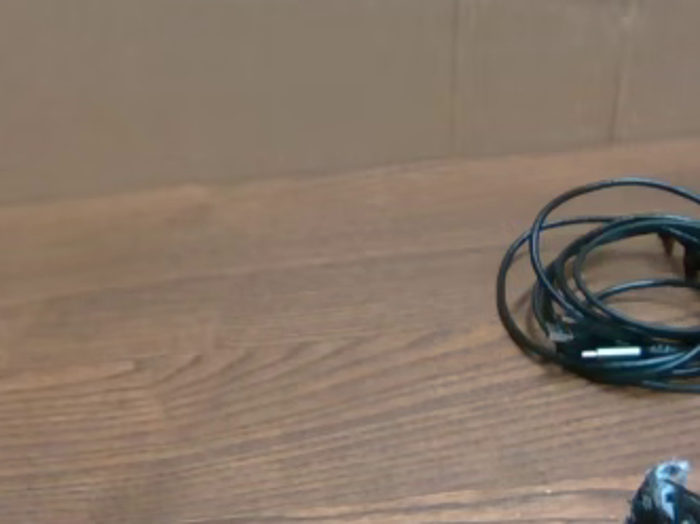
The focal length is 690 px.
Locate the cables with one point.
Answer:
[646,284]

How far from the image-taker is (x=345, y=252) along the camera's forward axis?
1.626ft

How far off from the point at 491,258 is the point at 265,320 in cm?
16.2

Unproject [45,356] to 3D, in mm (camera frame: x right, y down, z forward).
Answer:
(-187, 58, 407)

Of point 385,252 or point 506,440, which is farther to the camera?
point 385,252

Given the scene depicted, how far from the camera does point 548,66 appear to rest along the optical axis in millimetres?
608

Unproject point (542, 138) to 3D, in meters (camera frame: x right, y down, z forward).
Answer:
(0.174, -0.113, 0.640)

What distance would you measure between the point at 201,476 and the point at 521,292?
0.230 metres

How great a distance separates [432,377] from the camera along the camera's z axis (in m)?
0.374

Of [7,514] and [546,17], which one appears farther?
[546,17]

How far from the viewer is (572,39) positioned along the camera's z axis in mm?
599

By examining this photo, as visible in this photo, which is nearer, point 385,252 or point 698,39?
point 385,252

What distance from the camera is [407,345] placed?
0.399m

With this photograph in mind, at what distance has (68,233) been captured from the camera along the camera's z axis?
0.548m

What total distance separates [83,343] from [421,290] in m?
0.216

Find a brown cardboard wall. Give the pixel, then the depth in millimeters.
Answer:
(299, 28), 568 millimeters

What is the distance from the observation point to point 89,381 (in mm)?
383

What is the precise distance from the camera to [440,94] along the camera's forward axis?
0.608 m

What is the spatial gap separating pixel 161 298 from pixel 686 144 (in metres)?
0.475
